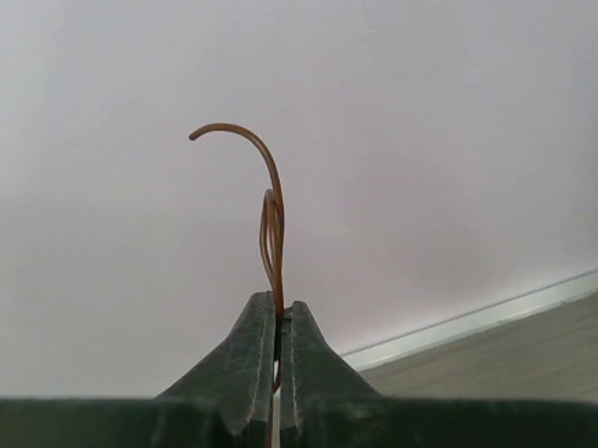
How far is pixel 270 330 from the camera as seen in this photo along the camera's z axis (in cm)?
11.4

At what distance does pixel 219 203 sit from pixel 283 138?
8.7cm

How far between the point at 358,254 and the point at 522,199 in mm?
171

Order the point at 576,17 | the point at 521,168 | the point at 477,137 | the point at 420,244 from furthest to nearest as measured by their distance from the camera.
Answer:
the point at 420,244
the point at 521,168
the point at 477,137
the point at 576,17

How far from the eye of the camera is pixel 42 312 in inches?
21.85

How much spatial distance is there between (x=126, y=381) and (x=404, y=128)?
46.0 centimetres

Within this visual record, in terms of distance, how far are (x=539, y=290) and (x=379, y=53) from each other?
0.388 m

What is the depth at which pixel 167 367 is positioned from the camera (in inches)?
25.80

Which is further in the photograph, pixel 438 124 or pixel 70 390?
pixel 70 390

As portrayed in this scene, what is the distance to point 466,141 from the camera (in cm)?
48.0

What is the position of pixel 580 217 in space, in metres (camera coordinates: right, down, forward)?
(0.297, -0.007, 0.571)

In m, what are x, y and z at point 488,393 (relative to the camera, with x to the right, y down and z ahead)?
(0.209, 0.187, 0.590)

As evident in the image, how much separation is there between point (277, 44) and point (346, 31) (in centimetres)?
5.1

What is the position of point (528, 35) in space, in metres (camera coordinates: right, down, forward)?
(0.174, -0.143, 0.417)

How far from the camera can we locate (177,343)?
0.626 meters

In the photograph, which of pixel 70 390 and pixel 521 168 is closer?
pixel 521 168

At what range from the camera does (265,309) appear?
130 mm

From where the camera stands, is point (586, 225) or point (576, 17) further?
point (586, 225)

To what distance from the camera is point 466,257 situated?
1.934ft

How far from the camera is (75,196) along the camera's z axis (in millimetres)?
460

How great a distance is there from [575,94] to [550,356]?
290 mm

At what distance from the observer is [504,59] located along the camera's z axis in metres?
0.429

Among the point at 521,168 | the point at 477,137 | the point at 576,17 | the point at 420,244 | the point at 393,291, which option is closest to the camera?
the point at 576,17
